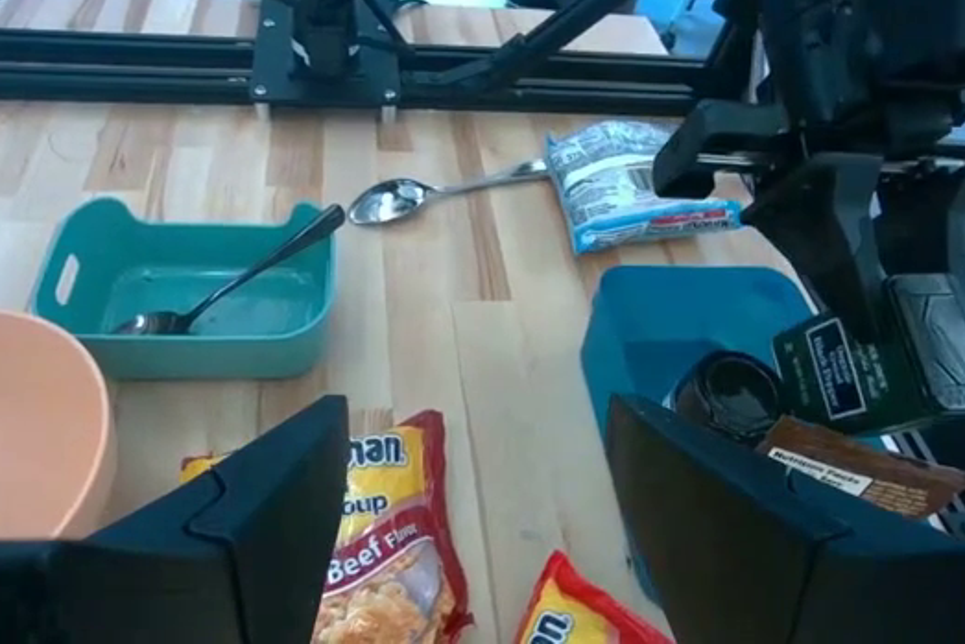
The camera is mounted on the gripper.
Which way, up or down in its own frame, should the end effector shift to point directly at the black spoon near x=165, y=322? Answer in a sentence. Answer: In the gripper's frame, the vertical direction toward the black spoon near x=165, y=322 is down.
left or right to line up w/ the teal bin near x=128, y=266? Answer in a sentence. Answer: Aligning the TCP with the teal bin near x=128, y=266 requires a shift to the left.
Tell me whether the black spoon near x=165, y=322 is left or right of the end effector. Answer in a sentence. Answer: The lateral correction needed for the black spoon near x=165, y=322 is to the left.
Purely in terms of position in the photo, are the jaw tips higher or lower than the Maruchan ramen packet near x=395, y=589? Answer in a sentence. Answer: In the photo, the jaw tips appear higher than the Maruchan ramen packet near x=395, y=589.
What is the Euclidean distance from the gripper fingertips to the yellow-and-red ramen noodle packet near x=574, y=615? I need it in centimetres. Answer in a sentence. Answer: The yellow-and-red ramen noodle packet near x=574, y=615 is located 20.6 cm from the end effector's fingertips.
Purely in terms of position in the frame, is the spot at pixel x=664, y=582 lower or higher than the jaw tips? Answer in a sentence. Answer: The spot at pixel x=664, y=582 is lower in the frame.
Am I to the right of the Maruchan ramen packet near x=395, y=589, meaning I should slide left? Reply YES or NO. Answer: YES
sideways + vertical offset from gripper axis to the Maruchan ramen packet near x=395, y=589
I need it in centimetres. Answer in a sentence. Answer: The sideways and vertical offset from the gripper's axis to the Maruchan ramen packet near x=395, y=589 is 2.7 cm to the left and 14.2 cm down.
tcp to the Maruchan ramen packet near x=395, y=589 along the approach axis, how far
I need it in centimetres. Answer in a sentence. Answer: The forward offset of the Maruchan ramen packet near x=395, y=589 from the gripper's fingertips along the approach axis is 10.5 cm.
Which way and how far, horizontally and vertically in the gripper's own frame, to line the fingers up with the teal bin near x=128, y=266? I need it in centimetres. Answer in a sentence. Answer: To center the teal bin near x=128, y=266 on the tool axis, the gripper moves 20.9 cm to the left and 4.5 cm down.
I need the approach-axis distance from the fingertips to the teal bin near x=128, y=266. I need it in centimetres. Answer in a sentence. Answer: The fingertips would come level with the teal bin near x=128, y=266 after a forward move of 27.6 cm.
